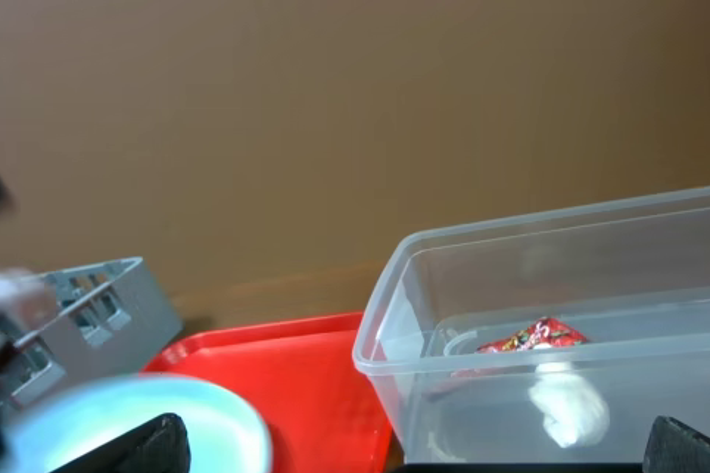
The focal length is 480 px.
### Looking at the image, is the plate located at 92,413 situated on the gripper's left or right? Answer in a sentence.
In this image, the plate located at 92,413 sits on the gripper's left.

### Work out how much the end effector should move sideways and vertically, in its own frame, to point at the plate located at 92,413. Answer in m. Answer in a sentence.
It's 0.271 m left and 0.205 m down in the gripper's frame.

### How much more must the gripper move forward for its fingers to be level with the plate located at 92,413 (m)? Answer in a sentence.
The remaining forward travel before the fingers are even with the plate located at 92,413 is 0.232 m.

